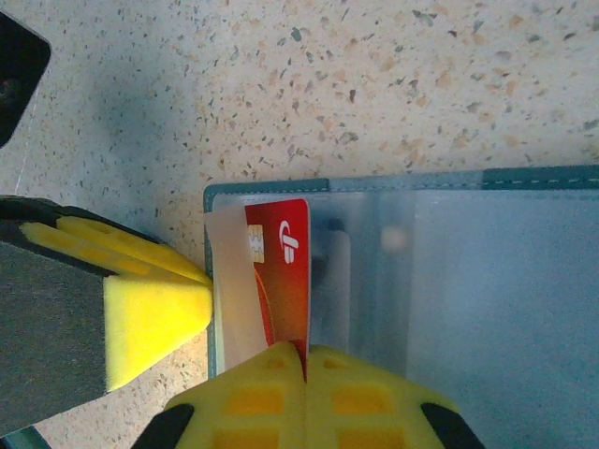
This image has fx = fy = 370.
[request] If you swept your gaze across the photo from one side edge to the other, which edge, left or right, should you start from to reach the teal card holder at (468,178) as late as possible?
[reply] left
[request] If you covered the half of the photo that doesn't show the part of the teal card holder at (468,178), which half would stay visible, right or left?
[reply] right
